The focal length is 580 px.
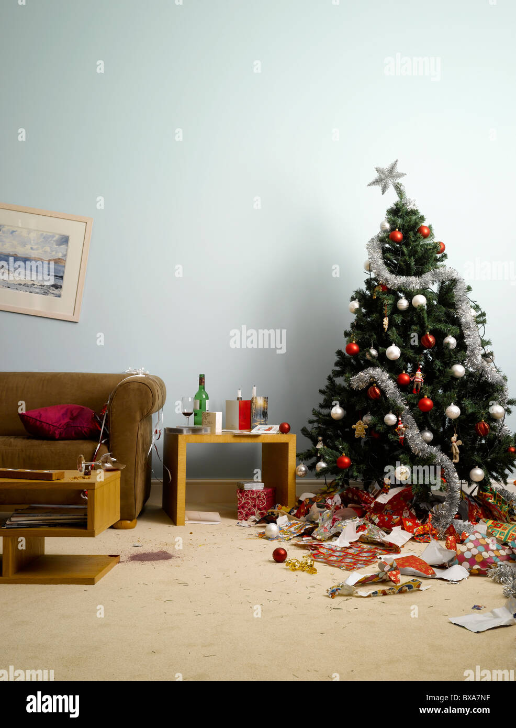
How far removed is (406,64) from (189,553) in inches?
134

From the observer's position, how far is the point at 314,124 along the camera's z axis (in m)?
3.77

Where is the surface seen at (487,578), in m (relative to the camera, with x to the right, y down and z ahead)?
(0.81, 0.76, 2.05)

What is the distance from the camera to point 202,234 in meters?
3.66

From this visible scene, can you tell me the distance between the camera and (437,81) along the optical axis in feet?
12.6

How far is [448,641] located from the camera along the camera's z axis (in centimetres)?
143

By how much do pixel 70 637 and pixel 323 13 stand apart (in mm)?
3898

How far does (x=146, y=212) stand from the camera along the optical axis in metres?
3.64

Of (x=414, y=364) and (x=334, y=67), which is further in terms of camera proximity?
(x=334, y=67)

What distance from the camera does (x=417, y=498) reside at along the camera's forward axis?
2891 mm

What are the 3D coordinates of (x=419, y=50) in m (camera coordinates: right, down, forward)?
(1.08, -2.09, 3.84)

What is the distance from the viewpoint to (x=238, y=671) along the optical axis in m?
1.24

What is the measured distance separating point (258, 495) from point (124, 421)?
855 millimetres

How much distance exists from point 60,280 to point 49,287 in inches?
3.0

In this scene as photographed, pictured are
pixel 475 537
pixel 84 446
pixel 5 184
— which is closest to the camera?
pixel 475 537

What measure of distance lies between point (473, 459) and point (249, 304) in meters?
1.63

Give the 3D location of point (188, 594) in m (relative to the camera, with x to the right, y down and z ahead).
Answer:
(-0.22, 0.72, 1.81)

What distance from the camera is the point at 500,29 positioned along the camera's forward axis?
3.87m

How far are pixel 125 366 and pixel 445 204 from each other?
2.33 meters

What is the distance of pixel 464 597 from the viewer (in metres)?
1.82

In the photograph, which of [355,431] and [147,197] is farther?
[147,197]

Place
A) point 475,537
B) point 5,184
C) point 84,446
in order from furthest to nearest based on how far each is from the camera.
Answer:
point 5,184 > point 84,446 > point 475,537

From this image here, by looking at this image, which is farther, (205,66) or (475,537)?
(205,66)
